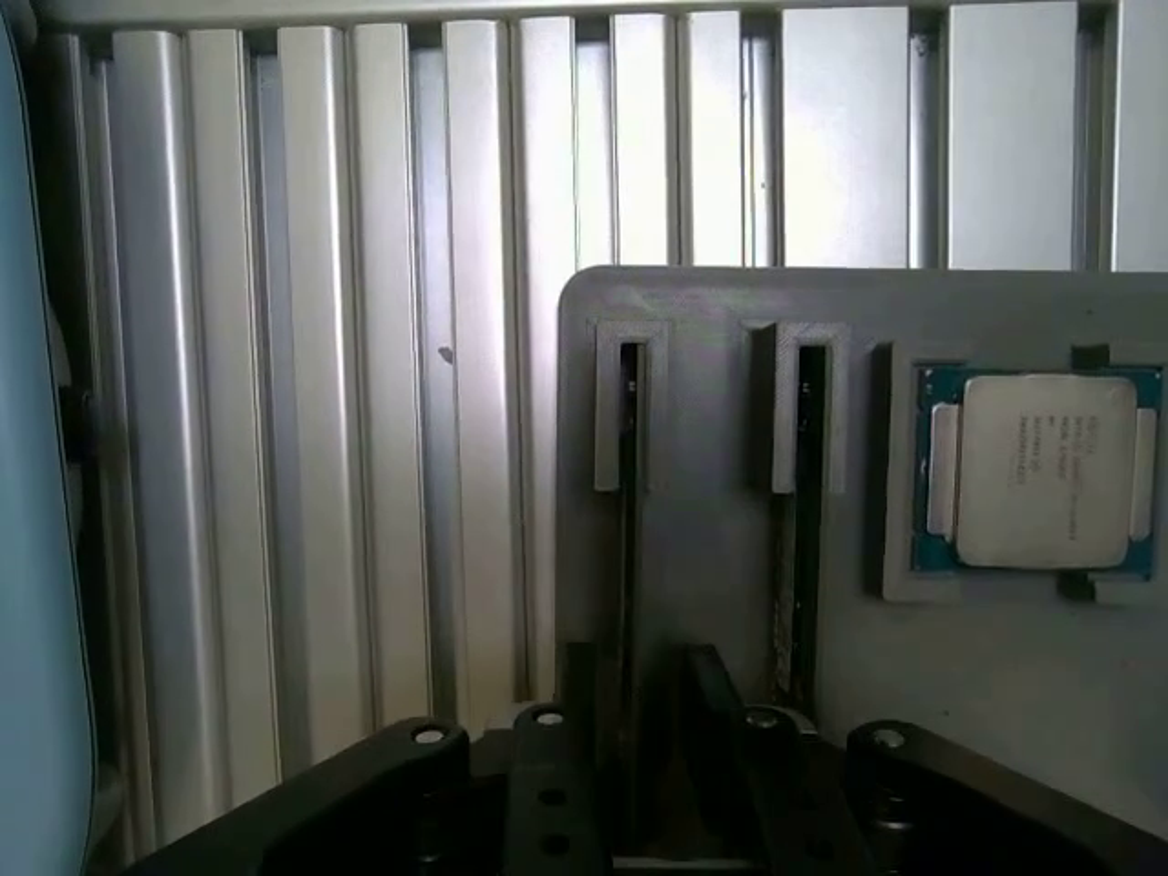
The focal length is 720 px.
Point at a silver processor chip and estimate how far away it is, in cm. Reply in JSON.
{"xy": [1041, 471], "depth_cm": 15.5}
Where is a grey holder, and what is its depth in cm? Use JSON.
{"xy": [712, 564], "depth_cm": 17.1}
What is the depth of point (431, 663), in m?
0.185
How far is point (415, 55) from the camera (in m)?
0.177
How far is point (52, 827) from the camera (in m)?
0.148
